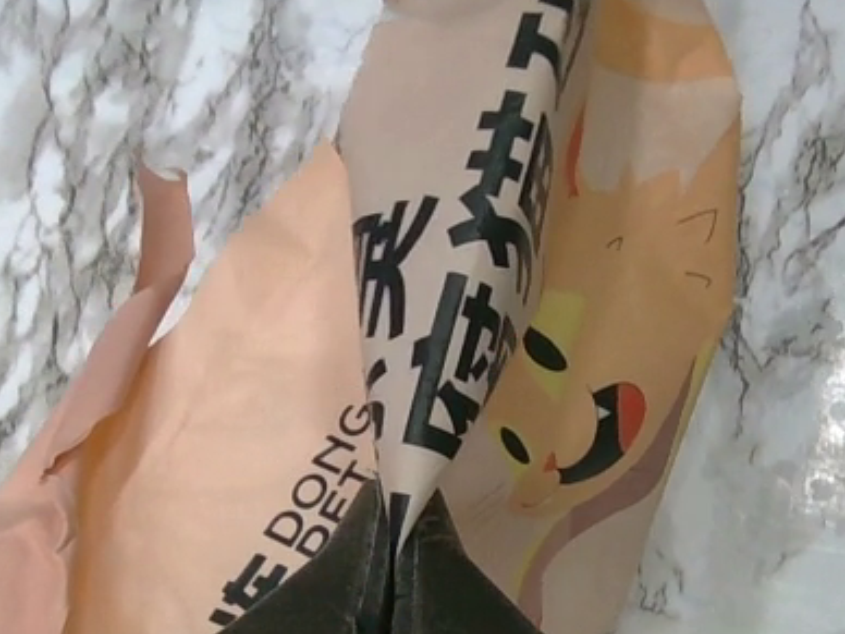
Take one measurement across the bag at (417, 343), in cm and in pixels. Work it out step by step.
Actual size ≈ 14.5 cm
Opposite edges: (143, 200), (666, 474)
Apparent size = √((666 - 143)² + (474 - 200)²) = 590 px
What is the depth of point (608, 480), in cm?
19.0
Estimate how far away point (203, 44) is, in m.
0.332
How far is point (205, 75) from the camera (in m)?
0.329
